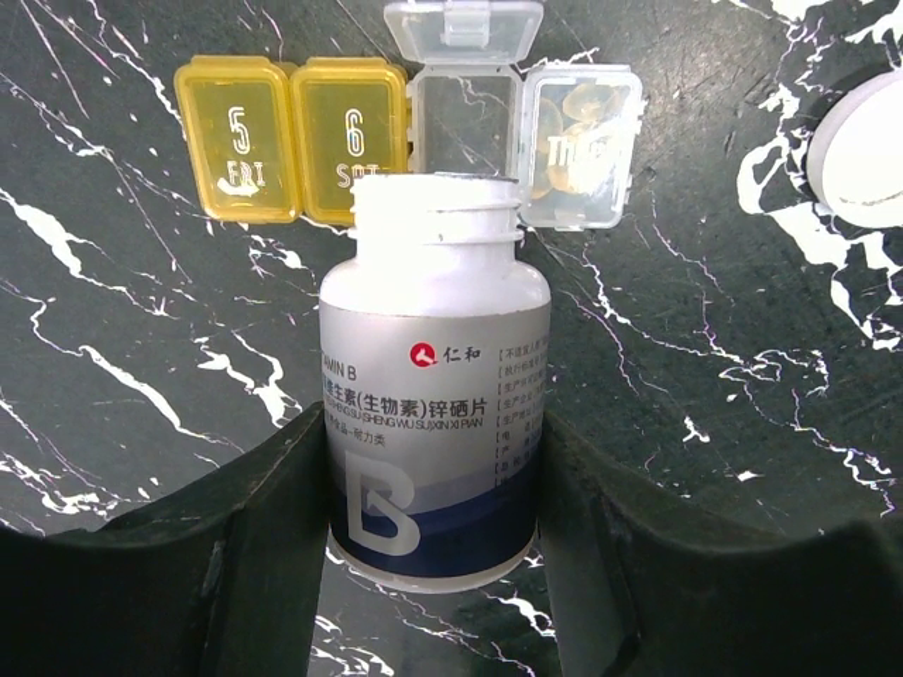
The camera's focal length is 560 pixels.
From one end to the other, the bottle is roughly 8.4 cm.
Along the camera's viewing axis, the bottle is 10.1 cm out.
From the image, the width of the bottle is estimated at 4.6 cm.
